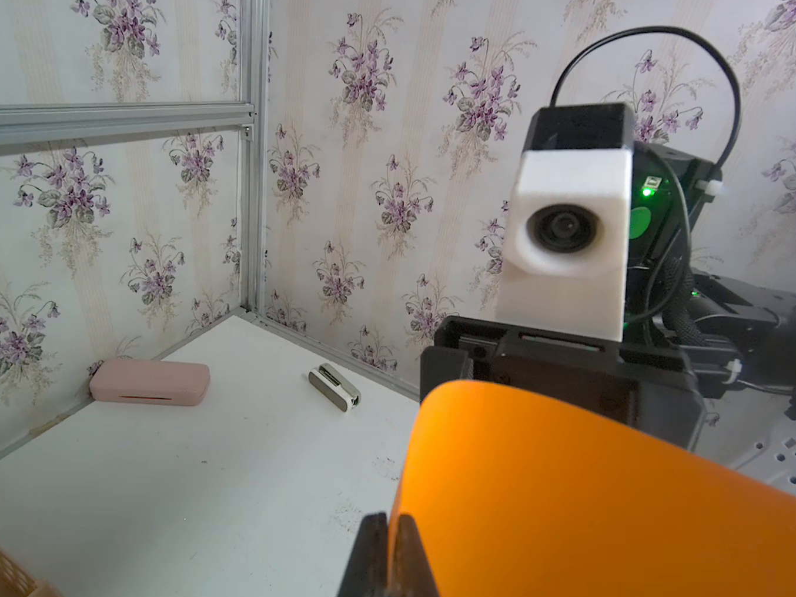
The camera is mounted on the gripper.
The span of the pink case near [127, 380] from edge to edge is 2.7in.
The z-distance from the camera to the pink case near [127, 380] is 24.7in.
